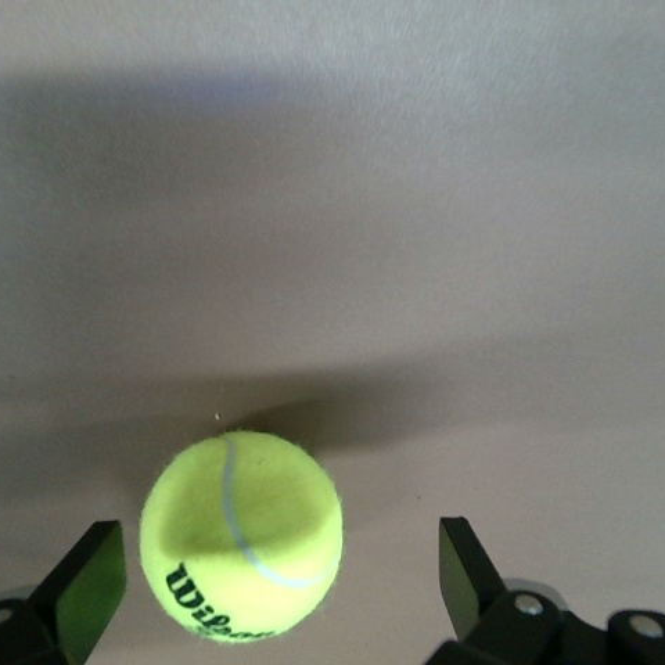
What's the distance from the claw tips to the tennis ball located at (241, 516)?
0.014 meters.
